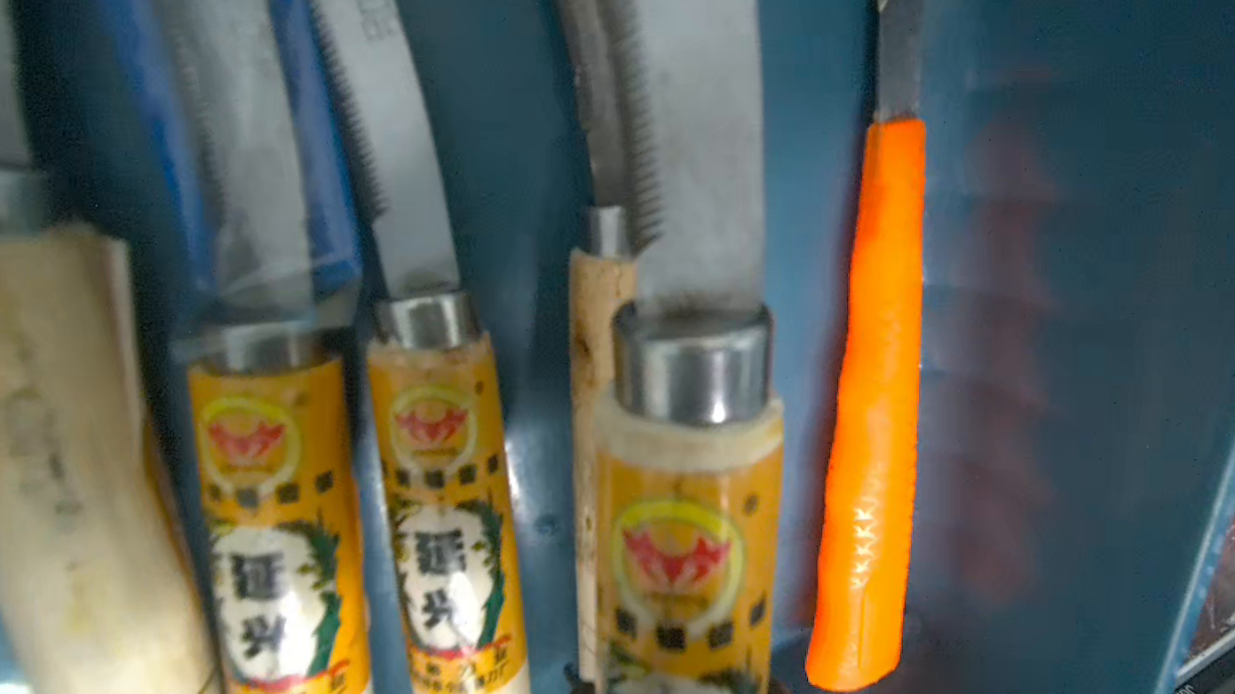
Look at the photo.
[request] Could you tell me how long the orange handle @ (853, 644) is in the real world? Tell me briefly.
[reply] Around 14.6 cm long.
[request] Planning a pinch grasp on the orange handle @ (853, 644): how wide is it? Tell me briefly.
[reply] Something like 2.1 cm.
